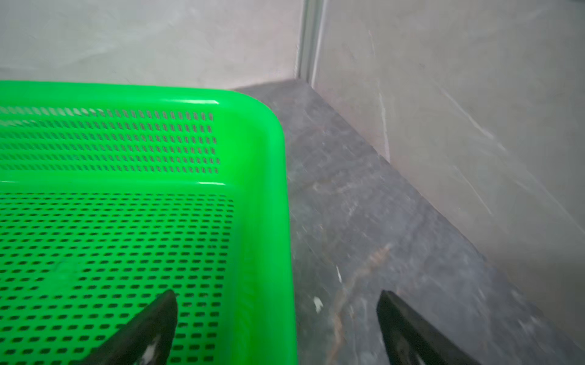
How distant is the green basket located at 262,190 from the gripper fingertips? 5.9 cm
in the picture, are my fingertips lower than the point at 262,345 no
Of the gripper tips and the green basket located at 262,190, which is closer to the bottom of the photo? the gripper tips
